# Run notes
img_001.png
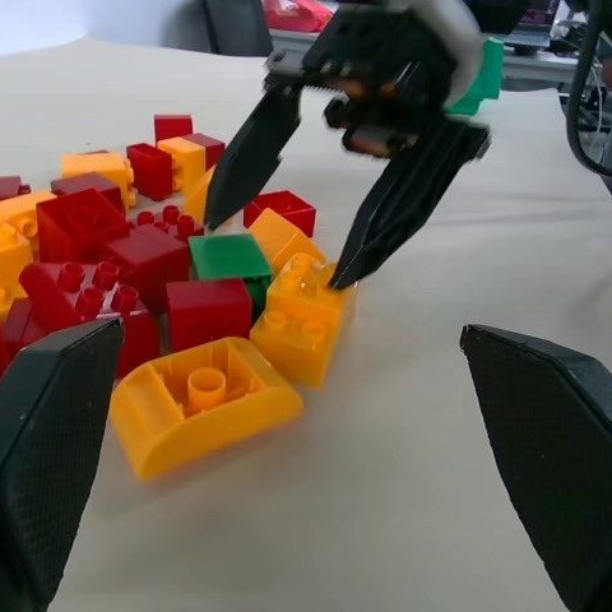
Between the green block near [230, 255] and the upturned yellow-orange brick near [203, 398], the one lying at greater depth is the green block.
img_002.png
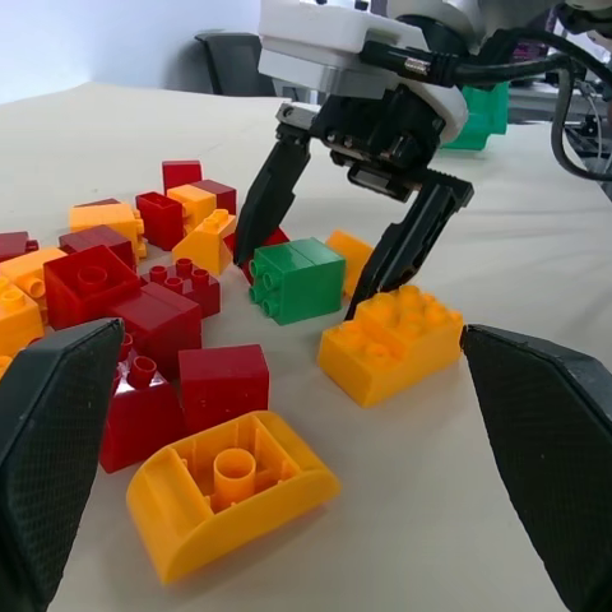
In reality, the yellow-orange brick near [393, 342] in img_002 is 1.6 inches wide.
